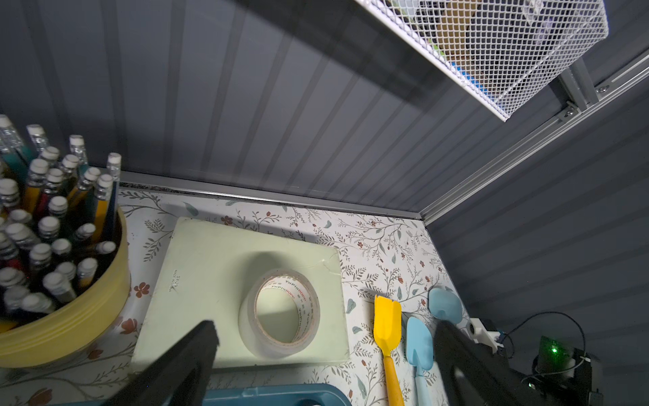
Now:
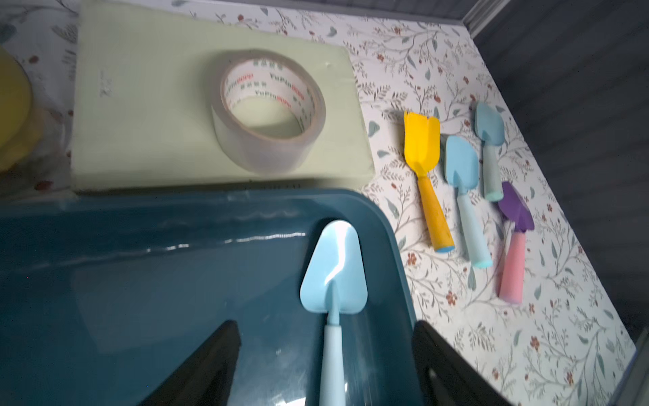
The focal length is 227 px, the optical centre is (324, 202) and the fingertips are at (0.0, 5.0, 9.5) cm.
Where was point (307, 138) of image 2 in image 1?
[305, 342]
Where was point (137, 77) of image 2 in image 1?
[197, 275]
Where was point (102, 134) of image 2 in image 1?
[162, 322]
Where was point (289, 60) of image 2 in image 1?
[300, 276]
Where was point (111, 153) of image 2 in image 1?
[164, 339]
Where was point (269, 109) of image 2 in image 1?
[279, 296]
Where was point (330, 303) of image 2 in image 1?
out of view
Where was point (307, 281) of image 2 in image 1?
out of view
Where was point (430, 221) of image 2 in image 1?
[391, 403]
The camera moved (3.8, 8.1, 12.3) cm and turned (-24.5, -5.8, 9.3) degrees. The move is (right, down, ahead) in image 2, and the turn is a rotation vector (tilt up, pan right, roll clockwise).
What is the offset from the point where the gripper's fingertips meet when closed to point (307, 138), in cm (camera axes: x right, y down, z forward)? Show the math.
In image 1: (305, 342)
Lens distortion: small, but non-square pixels can throw off triangulation
Estimated depth ≈ 19.7 cm
Right of the camera ≈ -1.4 cm
Down from the camera ≈ -5.2 cm
Offset = (right, down, depth) − fingertips = (-1.4, -5.2, 19.7) − (0.0, 5.0, 9.5) = (-1.4, -10.2, 10.2) cm
Is that point where the fingertips would close? no
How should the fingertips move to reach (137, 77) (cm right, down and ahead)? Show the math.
In image 1: (197, 275)
Lens distortion: small, but non-square pixels can throw off triangulation
Estimated depth ≈ 20.1 cm
Right of the camera ≈ -16.5 cm
Down from the camera ≈ -10.3 cm
Offset = (right, down, depth) − fingertips = (-16.5, -10.3, 20.1) − (0.0, 5.0, 9.5) = (-16.5, -15.3, 10.6) cm
Is that point where the fingertips would close? no
